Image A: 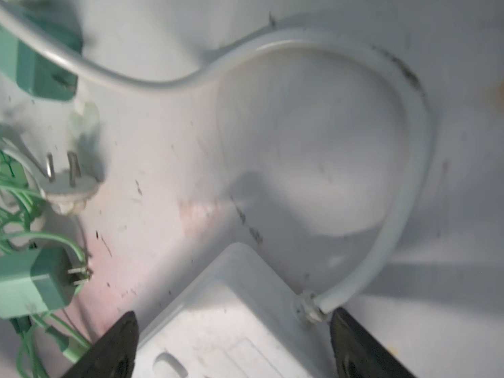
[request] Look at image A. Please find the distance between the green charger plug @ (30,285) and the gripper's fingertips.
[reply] about 15.7 cm
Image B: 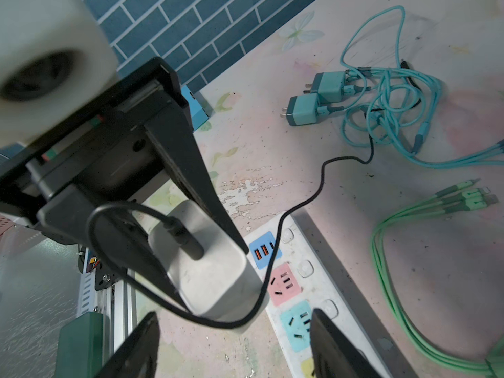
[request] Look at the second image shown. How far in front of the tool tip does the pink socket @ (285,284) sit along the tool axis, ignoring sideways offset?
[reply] about 12.2 cm
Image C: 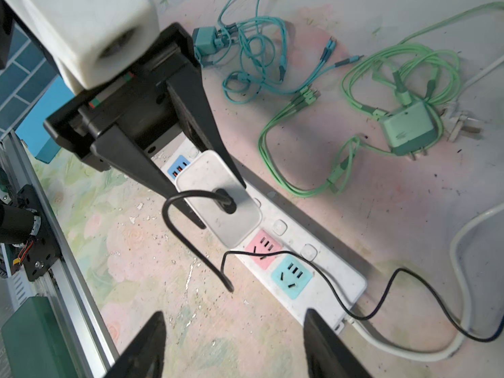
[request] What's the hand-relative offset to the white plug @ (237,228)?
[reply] 0.6 cm right, 0.6 cm up, 5.3 cm forward
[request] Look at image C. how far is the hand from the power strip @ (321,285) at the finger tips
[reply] about 18.4 cm
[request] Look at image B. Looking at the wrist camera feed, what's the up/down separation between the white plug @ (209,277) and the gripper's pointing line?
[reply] 1.2 cm up
